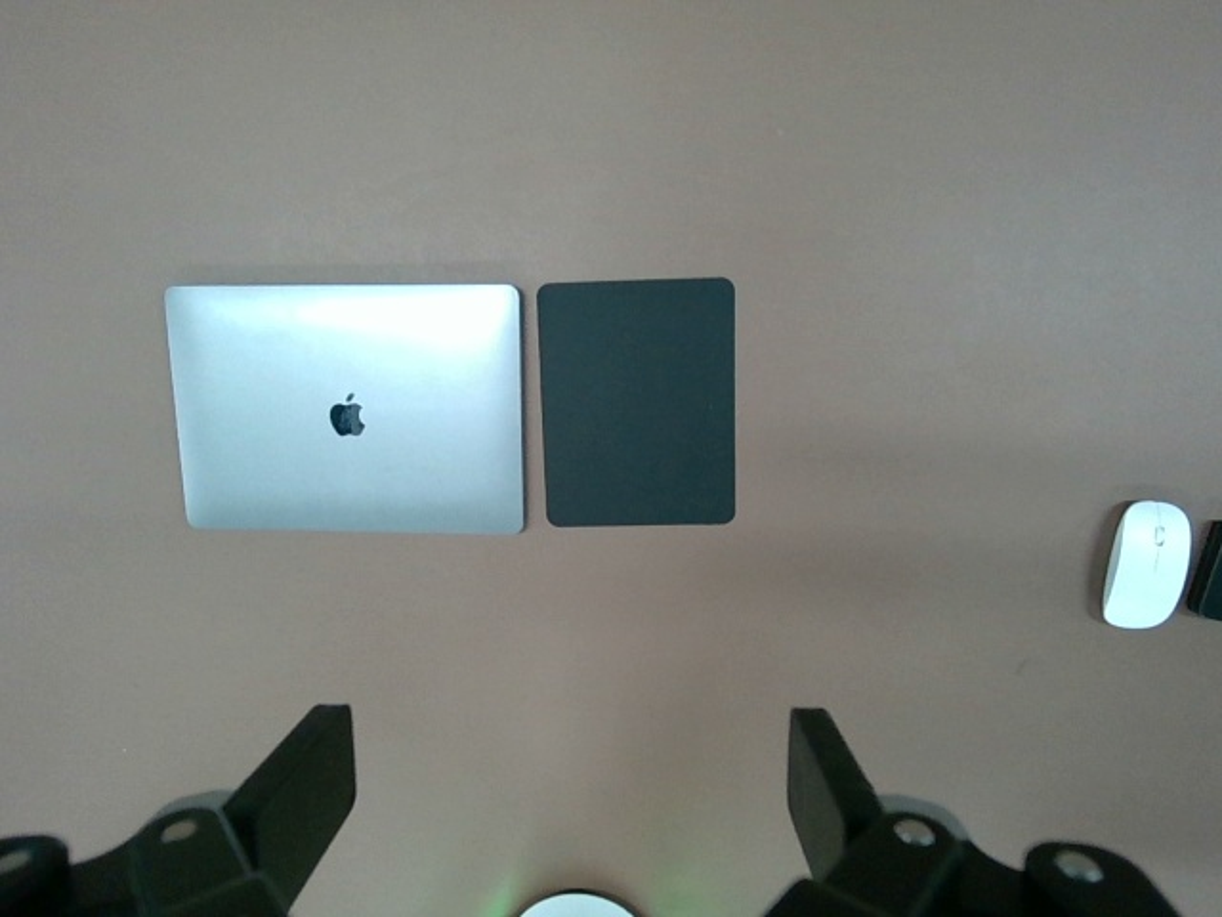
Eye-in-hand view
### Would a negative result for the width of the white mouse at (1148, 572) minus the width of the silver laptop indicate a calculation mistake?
No

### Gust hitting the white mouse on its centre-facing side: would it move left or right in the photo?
Right

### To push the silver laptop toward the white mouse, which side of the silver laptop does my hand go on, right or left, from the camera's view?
Left

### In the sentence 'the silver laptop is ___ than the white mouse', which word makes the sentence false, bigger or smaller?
Smaller

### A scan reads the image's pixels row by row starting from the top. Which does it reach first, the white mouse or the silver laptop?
The silver laptop

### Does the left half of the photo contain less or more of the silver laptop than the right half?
More

